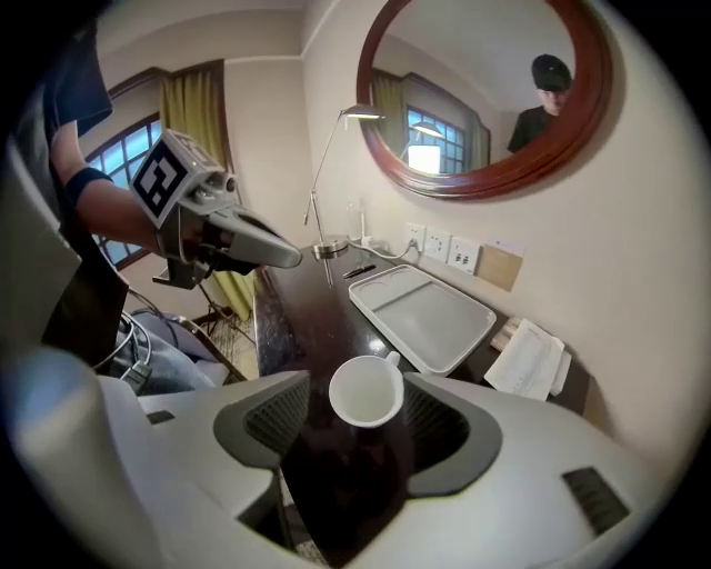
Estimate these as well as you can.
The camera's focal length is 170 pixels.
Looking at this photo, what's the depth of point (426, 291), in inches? I'd estimate 17.1 inches.
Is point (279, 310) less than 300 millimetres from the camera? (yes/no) no
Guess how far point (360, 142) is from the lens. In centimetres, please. Depth: 60.9 centimetres.
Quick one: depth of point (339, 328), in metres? 0.372 metres, roughly.
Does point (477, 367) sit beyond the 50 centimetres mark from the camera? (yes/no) no
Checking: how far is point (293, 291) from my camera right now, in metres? Close to 0.514 metres.
